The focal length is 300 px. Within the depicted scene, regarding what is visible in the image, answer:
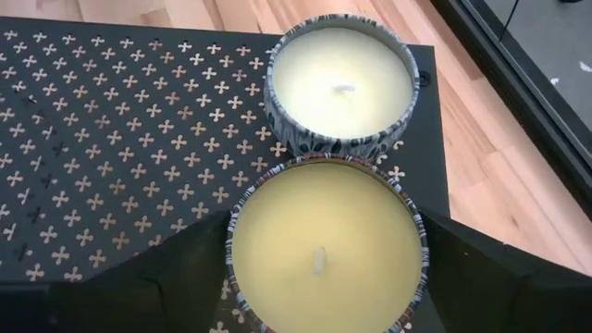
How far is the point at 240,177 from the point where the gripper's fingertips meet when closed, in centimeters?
4.9

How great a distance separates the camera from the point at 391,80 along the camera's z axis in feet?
0.384

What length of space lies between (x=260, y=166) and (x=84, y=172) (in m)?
0.083

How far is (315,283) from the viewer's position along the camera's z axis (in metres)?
0.092

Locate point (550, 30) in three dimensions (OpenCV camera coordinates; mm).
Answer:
(1219, -651, 1405)

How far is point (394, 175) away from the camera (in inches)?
5.48

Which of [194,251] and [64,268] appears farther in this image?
[64,268]

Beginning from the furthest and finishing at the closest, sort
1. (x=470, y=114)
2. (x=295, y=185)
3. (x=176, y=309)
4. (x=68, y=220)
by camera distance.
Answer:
(x=470, y=114) > (x=68, y=220) > (x=295, y=185) > (x=176, y=309)

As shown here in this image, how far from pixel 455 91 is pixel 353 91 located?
252 millimetres

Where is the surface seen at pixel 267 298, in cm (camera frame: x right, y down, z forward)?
(-0.7, 3.8, 8.8)

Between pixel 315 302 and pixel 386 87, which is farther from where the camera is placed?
pixel 386 87

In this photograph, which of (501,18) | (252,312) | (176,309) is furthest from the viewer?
(501,18)

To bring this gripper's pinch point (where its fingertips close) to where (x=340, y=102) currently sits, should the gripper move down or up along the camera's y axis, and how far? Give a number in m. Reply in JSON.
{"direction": "up", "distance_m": 0.044}

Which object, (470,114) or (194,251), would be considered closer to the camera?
(194,251)

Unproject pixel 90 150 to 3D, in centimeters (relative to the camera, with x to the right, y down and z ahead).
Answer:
(-9.8, -0.9, 14.3)

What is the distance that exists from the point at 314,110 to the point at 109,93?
11.1cm

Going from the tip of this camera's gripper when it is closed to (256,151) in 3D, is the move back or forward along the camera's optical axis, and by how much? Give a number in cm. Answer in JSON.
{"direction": "forward", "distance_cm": 3.5}

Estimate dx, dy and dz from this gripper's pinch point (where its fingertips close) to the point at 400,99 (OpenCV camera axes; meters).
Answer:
(0.030, -0.045, 0.005)

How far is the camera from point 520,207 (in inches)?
10.75

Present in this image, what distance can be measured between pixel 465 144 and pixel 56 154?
321mm

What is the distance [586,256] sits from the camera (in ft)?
0.849

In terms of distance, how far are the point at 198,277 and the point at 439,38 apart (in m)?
0.368

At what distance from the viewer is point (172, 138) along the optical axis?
0.146m

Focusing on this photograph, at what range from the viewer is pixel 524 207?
27.3 centimetres

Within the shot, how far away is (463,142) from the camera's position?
294 millimetres

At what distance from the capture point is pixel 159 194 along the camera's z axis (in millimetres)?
137

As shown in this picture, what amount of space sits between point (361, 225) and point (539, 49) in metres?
1.780
